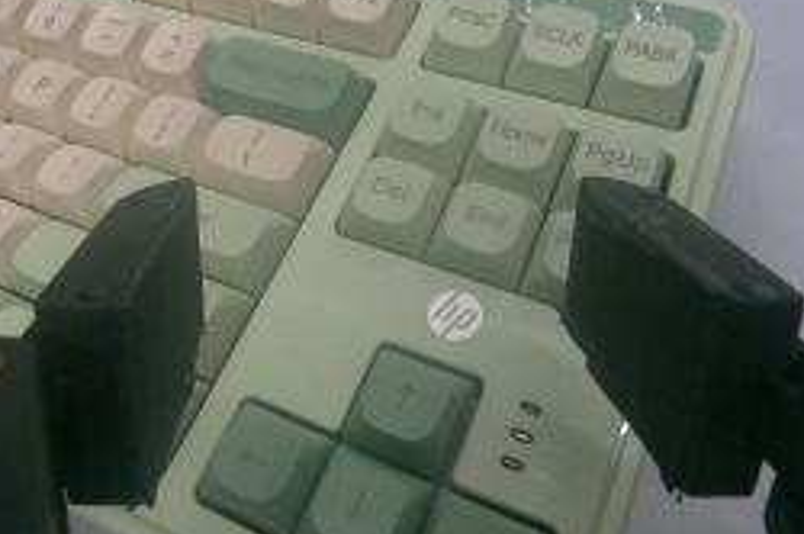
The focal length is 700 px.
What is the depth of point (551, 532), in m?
0.109
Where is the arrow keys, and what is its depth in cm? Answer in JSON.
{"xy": [365, 468], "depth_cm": 11.1}
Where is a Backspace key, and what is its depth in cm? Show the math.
Pixel: (284, 82)
Endpoints: (206, 64), (359, 112)
Size in the image = sqrt((359 - 206)^2 + (112 - 64)^2) = 160 px
Actual size: about 3.7 cm
Depth = focal length * actual size / size in the image = 700 * 3.7 / 160 = 16.2 cm
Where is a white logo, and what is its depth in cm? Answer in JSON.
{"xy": [455, 316], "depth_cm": 12.7}
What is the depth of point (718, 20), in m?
0.152
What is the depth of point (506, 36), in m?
0.148
